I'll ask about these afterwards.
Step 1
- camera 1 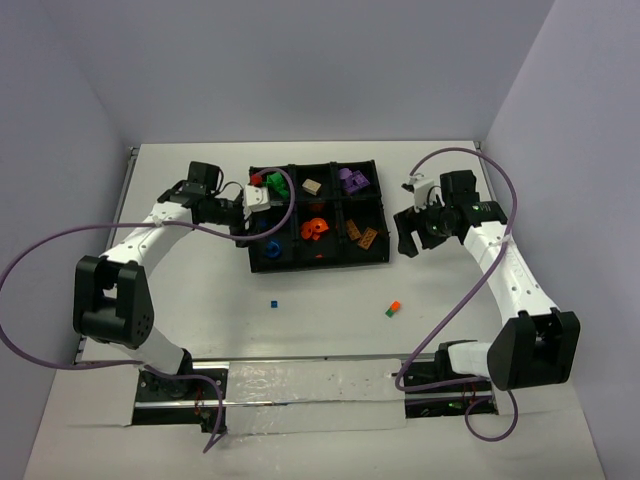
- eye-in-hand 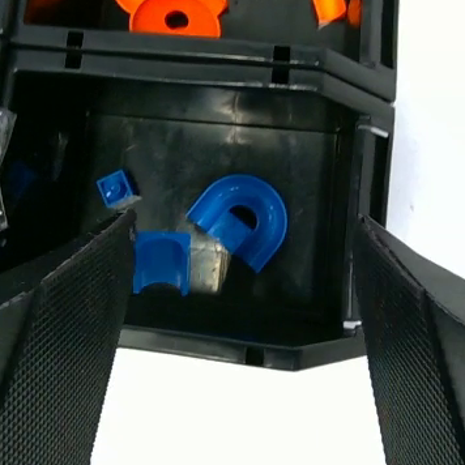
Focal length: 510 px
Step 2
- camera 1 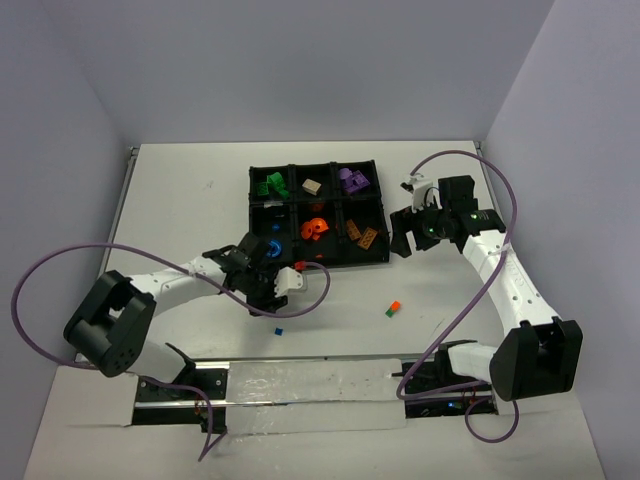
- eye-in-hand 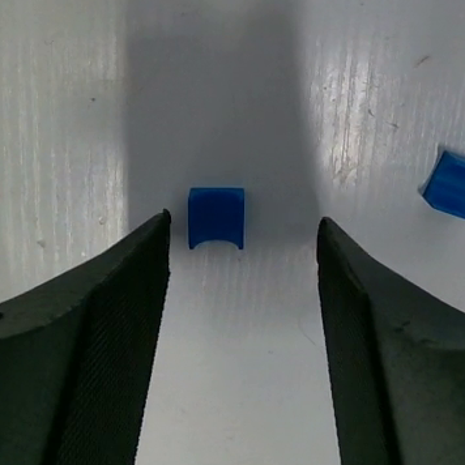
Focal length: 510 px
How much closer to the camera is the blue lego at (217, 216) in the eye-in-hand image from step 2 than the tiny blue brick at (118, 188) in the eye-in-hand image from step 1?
12.8 centimetres
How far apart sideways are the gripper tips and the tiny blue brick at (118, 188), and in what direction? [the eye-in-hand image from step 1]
left by 7.4 centimetres
